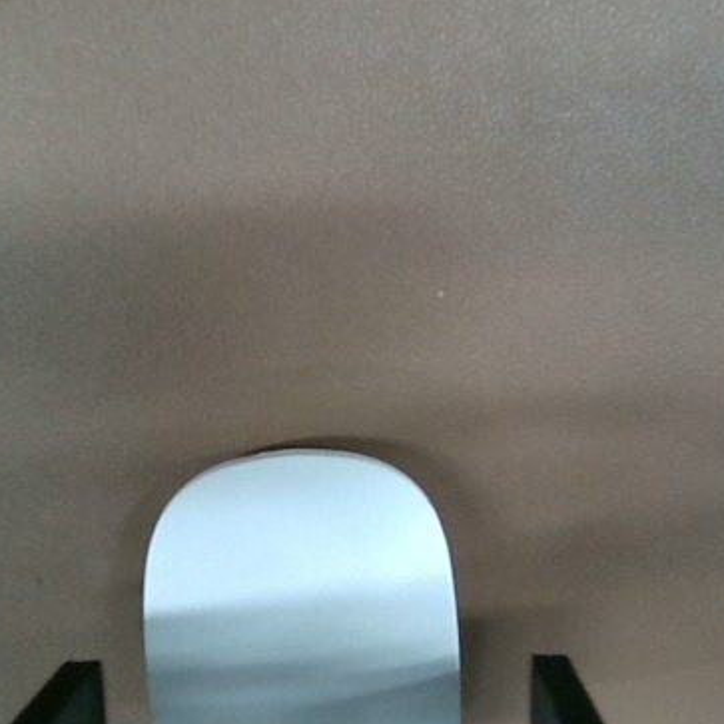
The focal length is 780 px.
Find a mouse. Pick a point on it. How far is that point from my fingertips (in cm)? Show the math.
Where the fingertips would meet: pixel (320, 677), depth ≈ 16.4 cm
Mouse: pixel (298, 605), depth ≈ 14.2 cm
Ahead = object depth - fingertip depth = 14.2 - 16.4 = -2.2 cm
Right of the fingertips ≈ -0.3 cm
Down from the fingertips ≈ -2.2 cm
Straight-line distance = √(ahead² + right² + down²) = √((-2.2)² + (-0.3)² + (-2.2)²) = 3.1 cm
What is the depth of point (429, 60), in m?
0.132
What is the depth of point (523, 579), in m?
0.160
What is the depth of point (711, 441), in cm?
15.5
